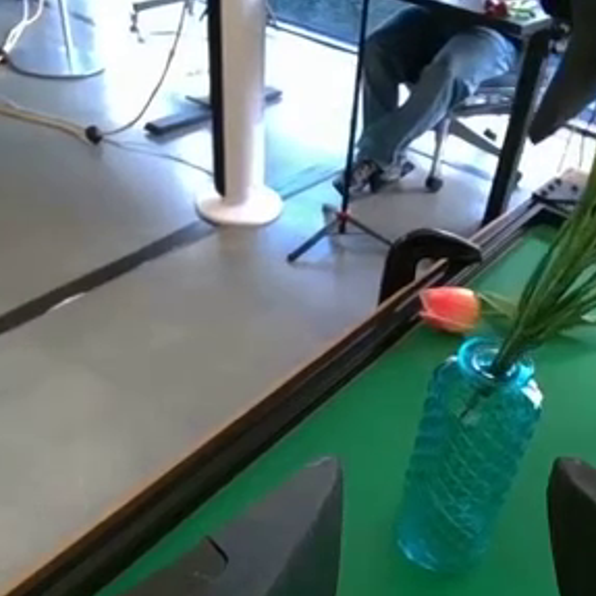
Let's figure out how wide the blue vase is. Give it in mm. approximately 52 mm
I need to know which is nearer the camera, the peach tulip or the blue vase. the blue vase
